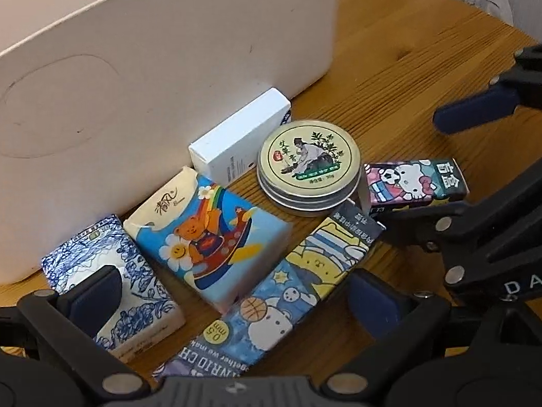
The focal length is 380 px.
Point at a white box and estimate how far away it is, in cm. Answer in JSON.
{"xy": [240, 137], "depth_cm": 19.1}
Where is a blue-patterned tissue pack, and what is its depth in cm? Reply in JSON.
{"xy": [128, 286], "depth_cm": 15.5}
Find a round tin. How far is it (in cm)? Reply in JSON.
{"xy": [307, 163], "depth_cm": 18.7}
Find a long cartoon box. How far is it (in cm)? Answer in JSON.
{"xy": [286, 297], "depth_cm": 14.2}
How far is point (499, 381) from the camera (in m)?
0.051
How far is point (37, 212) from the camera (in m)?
0.152
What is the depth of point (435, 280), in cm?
15.9
